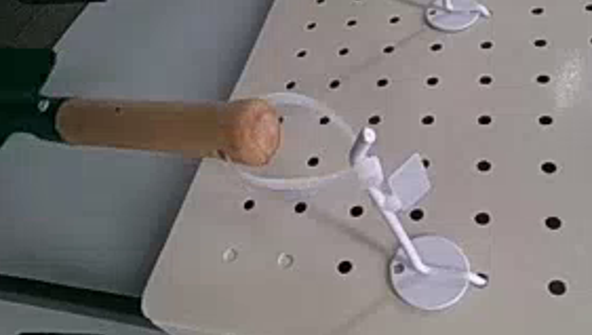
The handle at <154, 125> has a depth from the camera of 14.7 cm.
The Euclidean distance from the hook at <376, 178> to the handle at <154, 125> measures 7.2 cm.
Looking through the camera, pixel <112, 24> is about 46.4 cm away.
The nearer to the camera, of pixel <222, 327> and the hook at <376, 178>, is the hook at <376, 178>.
